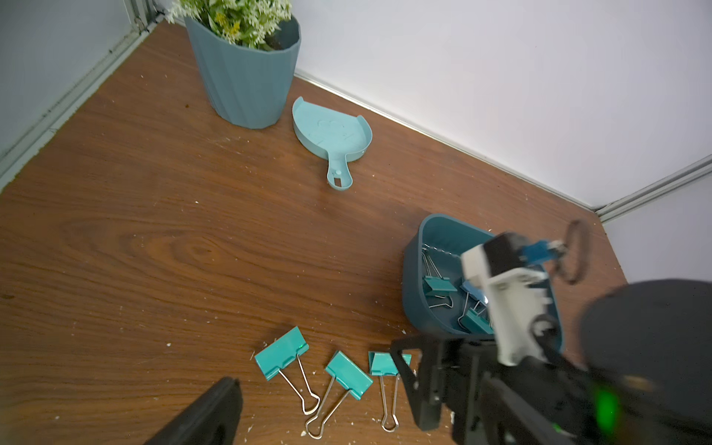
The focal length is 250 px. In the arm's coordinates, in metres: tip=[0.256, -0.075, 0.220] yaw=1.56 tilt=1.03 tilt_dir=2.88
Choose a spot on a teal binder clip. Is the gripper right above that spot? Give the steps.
Teal binder clip: pixel (275, 357)
Where the gripper would land: (281, 385)
Offset right in the image ~ -0.010 m
Offset up in the image ~ 0.024 m
Image right, in the arm's axes = (cos(yaw), sin(yaw)) = (cos(1.56), sin(1.56)) = (0.011, 1.000)
Image up, in the arm's axes = (-sin(yaw), cos(yaw)) = (-1.000, 0.011)
Move = offset right * image right + offset up * image up = -0.010 * (0.011, 1.000) + 0.024 * (-1.000, 0.011) = (-0.024, -0.010) m
Goal = tip + move = (0.256, -0.075) + (-0.024, -0.010) = (0.232, -0.085) m
Distance to move = sqrt((-0.024)**2 + (-0.010)**2) = 0.026 m
Lined up (within 0.02 m)? 0.026 >= 0.02, so no
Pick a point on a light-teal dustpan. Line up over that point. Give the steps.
Light-teal dustpan: pixel (335, 135)
Where the gripper would land: (281, 385)
Offset right in the image ~ 0.040 m
Offset up in the image ~ 0.364 m
Image right, in the arm's axes = (cos(yaw), sin(yaw)) = (cos(1.56), sin(1.56)) = (0.011, 1.000)
Image up, in the arm's axes = (-sin(yaw), cos(yaw)) = (-1.000, 0.011)
Move = offset right * image right + offset up * image up = 0.040 * (0.011, 1.000) + 0.364 * (-1.000, 0.011) = (-0.364, 0.044) m
Goal = tip + move = (0.256, -0.075) + (-0.364, 0.044) = (-0.108, -0.031) m
Distance to move = sqrt((-0.364)**2 + 0.044**2) = 0.367 m
Lined up before moving (within 0.02 m)? 0.367 >= 0.02, so no
